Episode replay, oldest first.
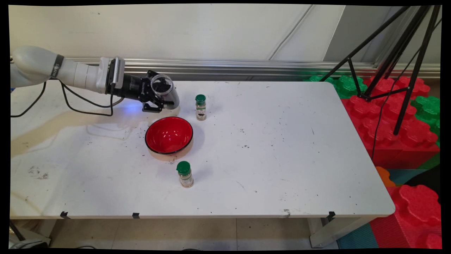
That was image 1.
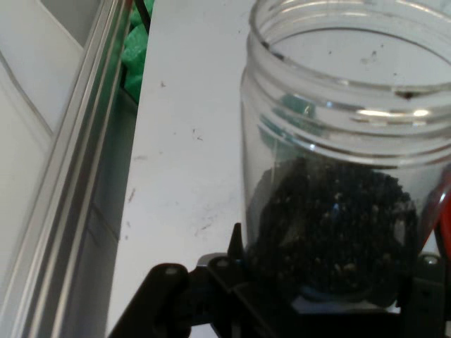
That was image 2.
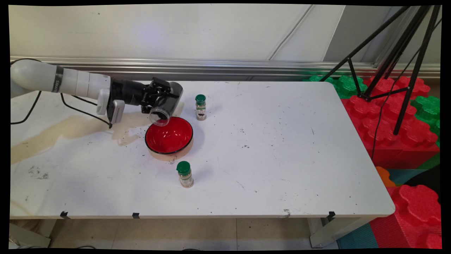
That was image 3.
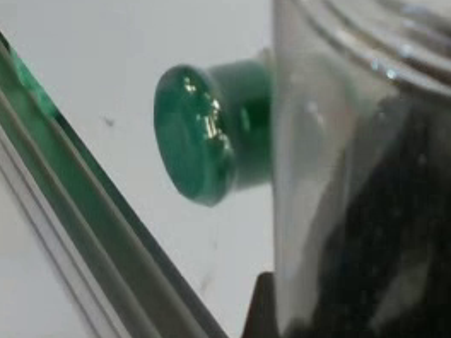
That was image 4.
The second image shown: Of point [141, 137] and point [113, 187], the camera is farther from point [113, 187].
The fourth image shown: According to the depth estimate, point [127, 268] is seventy-four centimetres from the camera.
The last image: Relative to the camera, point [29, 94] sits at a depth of ninety-two centimetres.
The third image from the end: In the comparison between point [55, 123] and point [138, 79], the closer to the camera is point [55, 123].
